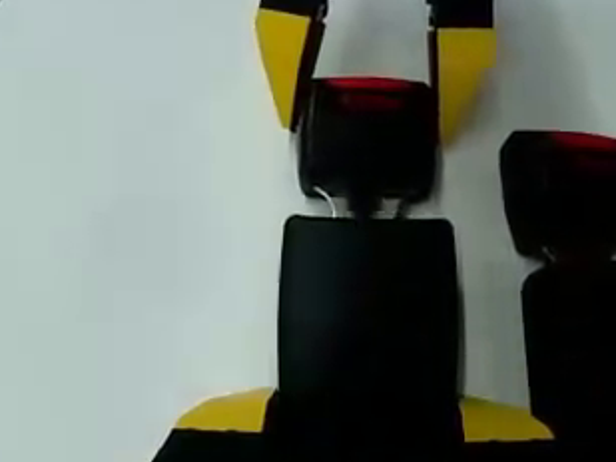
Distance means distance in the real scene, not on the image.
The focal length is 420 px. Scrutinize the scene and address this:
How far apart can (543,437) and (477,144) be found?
124 millimetres

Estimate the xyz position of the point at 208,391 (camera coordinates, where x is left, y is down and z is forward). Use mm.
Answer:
(35, 55, 135)

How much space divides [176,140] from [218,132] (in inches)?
0.77

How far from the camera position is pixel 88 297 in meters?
0.151

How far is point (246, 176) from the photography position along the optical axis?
16.7cm

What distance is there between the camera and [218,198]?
0.164m

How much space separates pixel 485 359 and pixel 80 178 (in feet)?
0.603

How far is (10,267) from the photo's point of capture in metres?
0.160

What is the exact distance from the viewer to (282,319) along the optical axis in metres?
0.112

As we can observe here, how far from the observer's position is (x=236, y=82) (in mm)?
188

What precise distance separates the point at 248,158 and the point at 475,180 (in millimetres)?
93

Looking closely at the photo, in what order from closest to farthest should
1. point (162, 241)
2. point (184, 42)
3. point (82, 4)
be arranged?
point (162, 241)
point (184, 42)
point (82, 4)

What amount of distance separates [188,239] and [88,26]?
178mm

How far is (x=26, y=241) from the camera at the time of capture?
6.46 inches

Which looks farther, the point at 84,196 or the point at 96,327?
the point at 84,196

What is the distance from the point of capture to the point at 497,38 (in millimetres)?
190

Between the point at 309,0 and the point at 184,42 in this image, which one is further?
the point at 184,42

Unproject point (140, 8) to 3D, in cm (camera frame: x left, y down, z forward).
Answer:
(11.0, -13.6, 22.4)

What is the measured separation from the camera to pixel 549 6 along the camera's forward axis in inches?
7.92

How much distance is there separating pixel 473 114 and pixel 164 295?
0.487ft

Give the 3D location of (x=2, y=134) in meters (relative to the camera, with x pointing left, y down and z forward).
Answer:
(0.179, -0.050, 0.194)

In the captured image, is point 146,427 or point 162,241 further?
point 162,241

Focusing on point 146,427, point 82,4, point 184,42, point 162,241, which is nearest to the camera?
point 146,427
